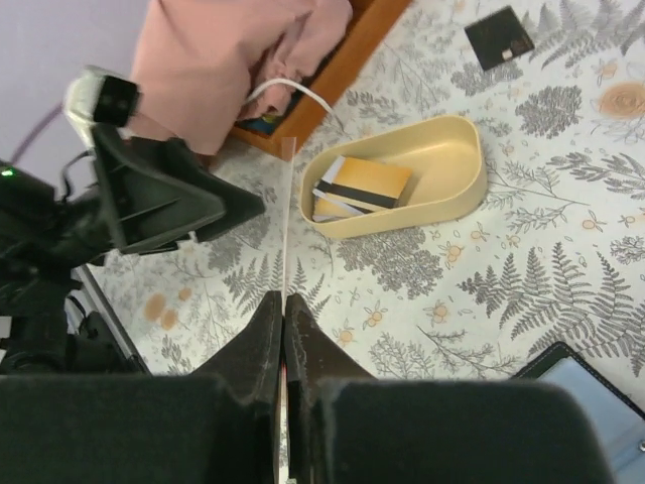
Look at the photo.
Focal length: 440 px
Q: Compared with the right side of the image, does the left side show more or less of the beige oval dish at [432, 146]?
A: Less
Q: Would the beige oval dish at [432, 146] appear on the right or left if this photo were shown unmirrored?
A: Right
